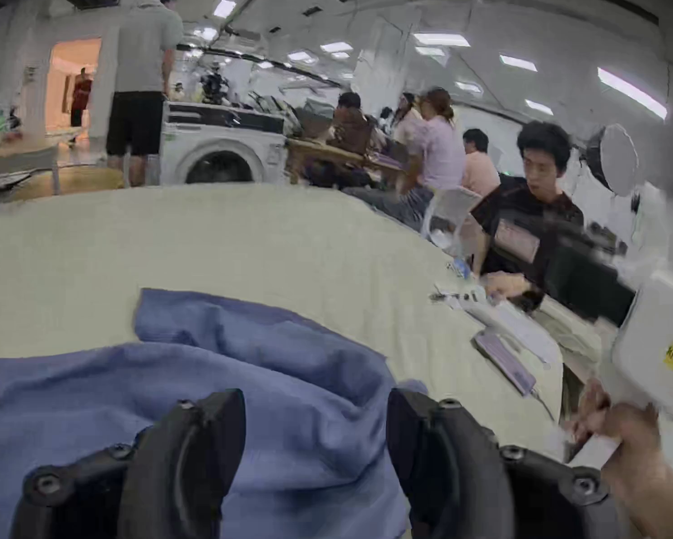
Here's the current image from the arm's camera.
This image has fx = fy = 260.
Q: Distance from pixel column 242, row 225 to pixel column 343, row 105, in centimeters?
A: 200.1
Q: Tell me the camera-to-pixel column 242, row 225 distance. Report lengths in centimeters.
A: 57.8
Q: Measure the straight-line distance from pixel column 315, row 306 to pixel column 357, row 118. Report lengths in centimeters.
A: 134.1
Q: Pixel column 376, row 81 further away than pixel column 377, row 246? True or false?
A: True
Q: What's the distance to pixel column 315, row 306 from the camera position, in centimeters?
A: 40.3
